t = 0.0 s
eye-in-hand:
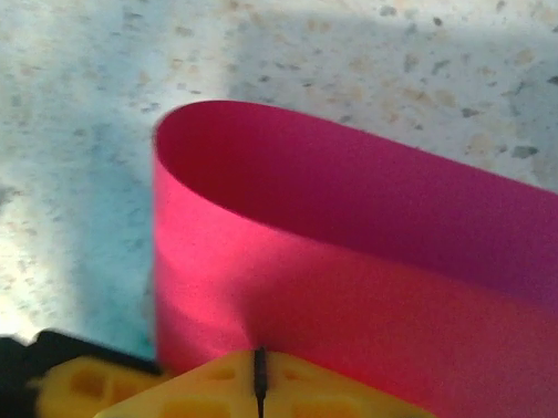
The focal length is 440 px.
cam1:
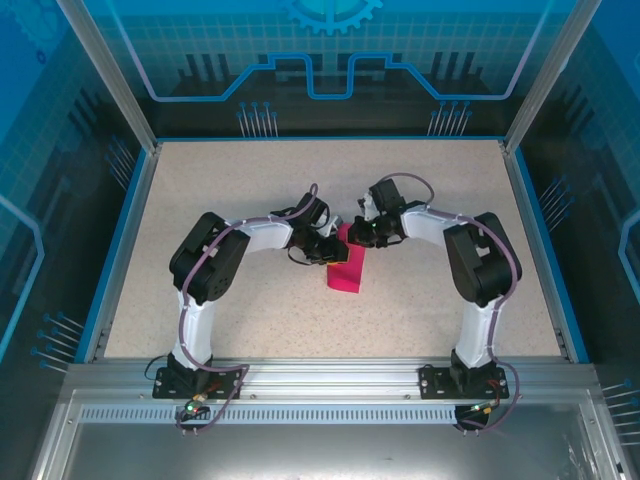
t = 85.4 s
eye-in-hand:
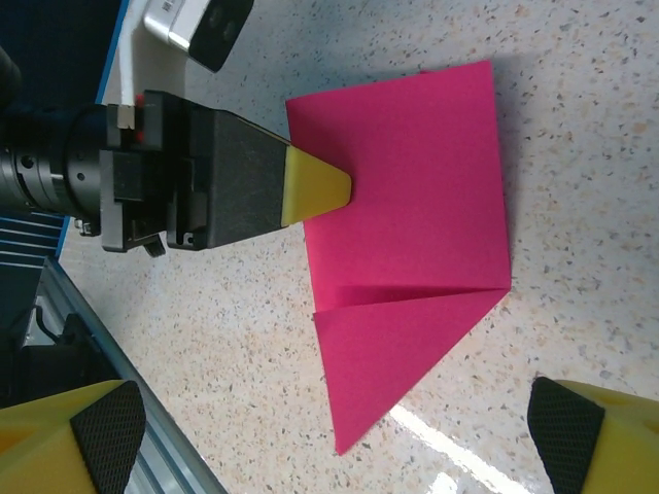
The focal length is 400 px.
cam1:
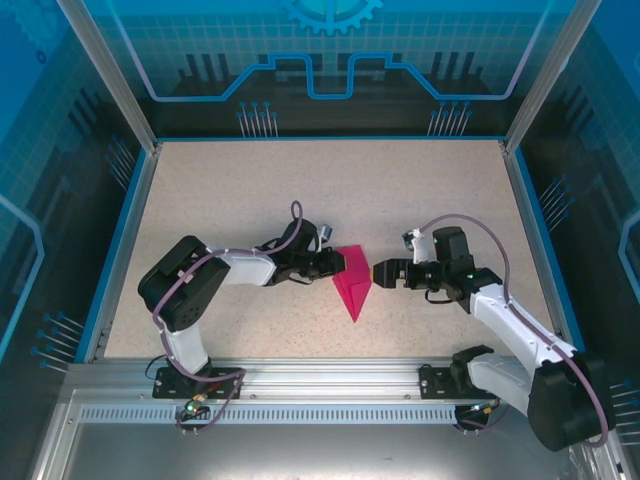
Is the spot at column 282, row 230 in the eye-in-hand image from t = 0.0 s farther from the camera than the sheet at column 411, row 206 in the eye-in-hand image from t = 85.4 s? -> No
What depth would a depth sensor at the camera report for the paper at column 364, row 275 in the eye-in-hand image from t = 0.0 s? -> About 76 mm
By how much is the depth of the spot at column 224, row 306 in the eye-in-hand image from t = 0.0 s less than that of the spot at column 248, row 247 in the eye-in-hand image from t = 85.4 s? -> 217 mm
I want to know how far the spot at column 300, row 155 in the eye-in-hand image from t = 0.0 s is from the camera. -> About 93 mm
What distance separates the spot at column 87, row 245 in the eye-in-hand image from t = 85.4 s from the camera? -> About 563 mm
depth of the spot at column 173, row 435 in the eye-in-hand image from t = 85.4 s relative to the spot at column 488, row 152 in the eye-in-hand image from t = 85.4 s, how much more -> About 159 mm
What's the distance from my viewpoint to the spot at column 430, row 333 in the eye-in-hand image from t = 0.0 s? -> About 74 mm
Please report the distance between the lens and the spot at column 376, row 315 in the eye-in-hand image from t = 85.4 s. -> About 200 mm
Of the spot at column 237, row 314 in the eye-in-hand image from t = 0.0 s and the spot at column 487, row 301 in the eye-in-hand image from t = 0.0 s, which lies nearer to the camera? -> The spot at column 487, row 301 in the eye-in-hand image from t = 0.0 s
